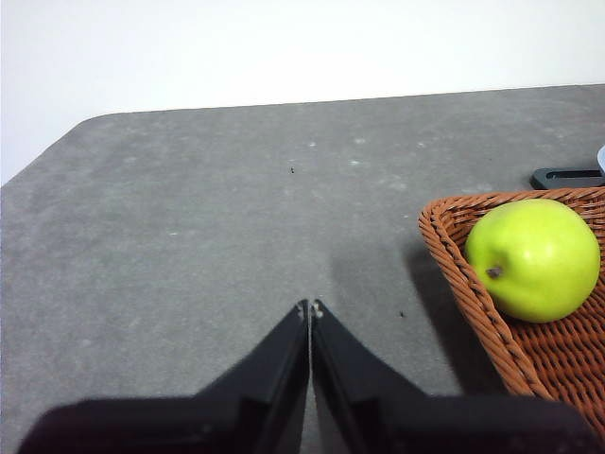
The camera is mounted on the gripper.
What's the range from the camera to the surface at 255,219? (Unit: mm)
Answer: 417
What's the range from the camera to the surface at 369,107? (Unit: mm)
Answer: 707
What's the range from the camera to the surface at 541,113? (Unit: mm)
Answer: 639
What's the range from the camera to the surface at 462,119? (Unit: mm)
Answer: 634
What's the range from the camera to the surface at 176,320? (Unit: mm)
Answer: 304
